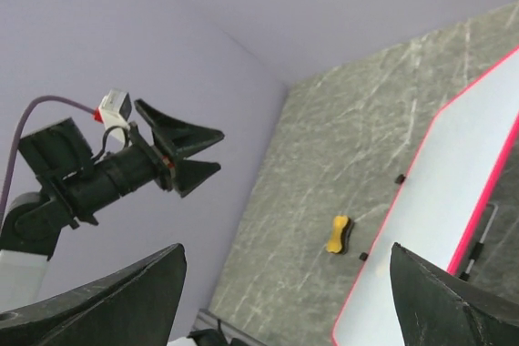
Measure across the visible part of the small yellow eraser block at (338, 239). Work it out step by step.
True size ≈ 7.4 cm
Edge pixels: (335, 254), (344, 215)
Size in pixels = sqrt((344 - 335)^2 + (254 - 215)^2) = 40 px
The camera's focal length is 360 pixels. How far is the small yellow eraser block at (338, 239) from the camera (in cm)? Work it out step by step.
Depth = focal length * true size / size in pixels = 360 * 7.4 / 40 = 66.6 cm
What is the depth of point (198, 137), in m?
0.497
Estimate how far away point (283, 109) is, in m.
1.059
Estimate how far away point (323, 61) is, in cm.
94.8
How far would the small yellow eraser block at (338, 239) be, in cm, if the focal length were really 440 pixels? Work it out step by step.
Depth = focal length * true size / size in pixels = 440 * 7.4 / 40 = 81.4 cm
